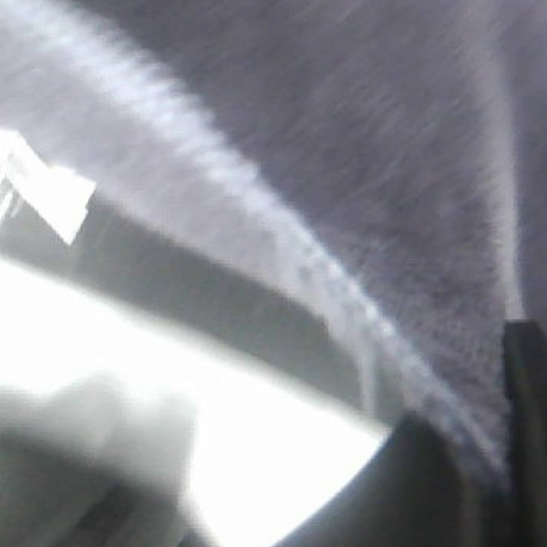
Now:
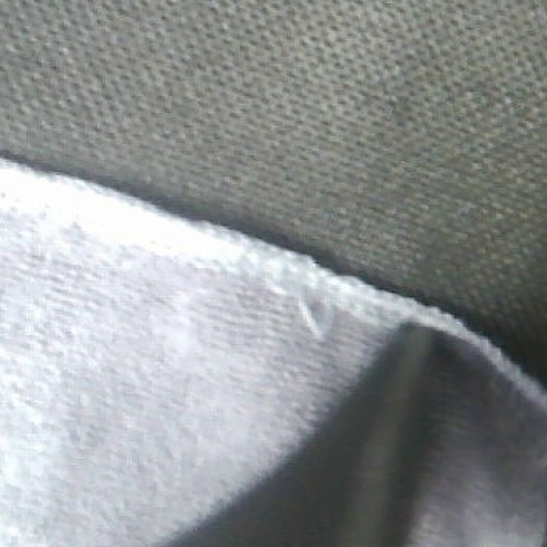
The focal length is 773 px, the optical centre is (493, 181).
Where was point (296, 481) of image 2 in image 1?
on the gripper
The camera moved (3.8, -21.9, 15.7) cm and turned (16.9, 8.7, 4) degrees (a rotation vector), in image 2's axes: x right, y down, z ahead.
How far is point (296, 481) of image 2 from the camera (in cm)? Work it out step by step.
Same point in image 1: it moves with the camera, so can't triangulate
Depth: about 7.5 cm
